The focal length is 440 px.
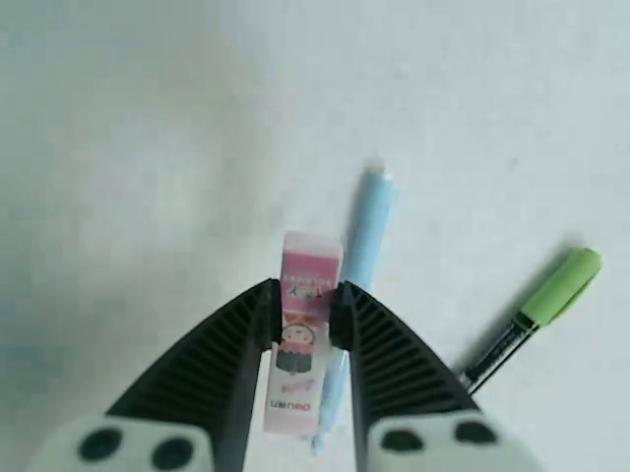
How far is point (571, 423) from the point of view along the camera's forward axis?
230 mm

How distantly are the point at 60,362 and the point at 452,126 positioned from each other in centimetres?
21.0

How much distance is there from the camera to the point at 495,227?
0.665 ft

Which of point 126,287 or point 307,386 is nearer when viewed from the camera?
point 307,386

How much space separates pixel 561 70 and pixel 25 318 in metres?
0.261

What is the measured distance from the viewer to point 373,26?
18.0cm

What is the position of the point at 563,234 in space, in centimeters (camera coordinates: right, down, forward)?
(11.0, -0.1, 20.5)

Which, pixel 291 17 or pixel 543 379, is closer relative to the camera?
pixel 291 17

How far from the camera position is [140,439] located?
7.2cm

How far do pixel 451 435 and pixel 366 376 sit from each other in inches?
0.96

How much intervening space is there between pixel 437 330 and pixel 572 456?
0.351ft

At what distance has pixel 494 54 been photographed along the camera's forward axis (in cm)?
18.4

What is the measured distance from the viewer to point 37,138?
0.185 metres

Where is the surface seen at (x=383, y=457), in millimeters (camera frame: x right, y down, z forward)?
(9, 35, 71)

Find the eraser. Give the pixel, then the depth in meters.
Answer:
(310,285), 0.136 meters

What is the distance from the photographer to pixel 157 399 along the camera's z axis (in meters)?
0.087

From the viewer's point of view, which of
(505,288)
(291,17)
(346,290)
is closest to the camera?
(346,290)

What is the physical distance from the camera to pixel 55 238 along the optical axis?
195mm
